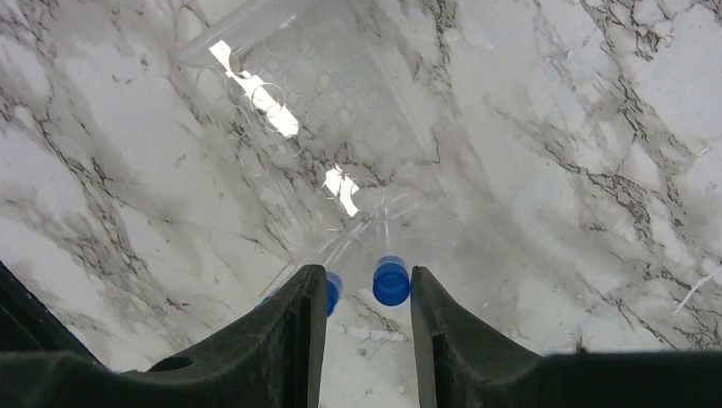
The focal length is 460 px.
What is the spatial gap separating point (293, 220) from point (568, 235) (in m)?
0.142

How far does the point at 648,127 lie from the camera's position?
0.662ft

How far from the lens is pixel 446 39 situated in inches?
8.36

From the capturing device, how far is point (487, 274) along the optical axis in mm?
233

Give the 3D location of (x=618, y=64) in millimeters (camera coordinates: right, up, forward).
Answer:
(115, 62, 199)

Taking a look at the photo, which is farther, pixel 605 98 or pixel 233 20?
pixel 233 20

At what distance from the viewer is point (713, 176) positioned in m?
0.200

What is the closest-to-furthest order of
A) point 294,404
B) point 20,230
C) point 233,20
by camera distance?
point 294,404, point 233,20, point 20,230

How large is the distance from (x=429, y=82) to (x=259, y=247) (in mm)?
127

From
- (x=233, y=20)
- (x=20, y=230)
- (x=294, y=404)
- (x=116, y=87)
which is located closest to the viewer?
(x=294, y=404)

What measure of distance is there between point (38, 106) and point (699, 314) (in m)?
0.370

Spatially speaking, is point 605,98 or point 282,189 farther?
point 282,189

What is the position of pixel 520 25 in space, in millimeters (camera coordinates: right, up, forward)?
(72, 80, 204)

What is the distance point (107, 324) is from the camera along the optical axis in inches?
11.50

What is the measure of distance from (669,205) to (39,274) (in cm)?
36.2

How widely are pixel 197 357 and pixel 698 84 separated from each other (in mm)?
225

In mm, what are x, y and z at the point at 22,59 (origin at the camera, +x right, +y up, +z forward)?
(-187, 80, 263)

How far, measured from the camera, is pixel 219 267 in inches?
10.46

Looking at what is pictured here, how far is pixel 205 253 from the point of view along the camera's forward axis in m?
0.265

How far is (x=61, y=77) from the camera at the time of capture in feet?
0.852

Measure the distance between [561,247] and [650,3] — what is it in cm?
11.5

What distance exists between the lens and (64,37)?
0.833ft

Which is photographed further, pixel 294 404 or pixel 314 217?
pixel 314 217
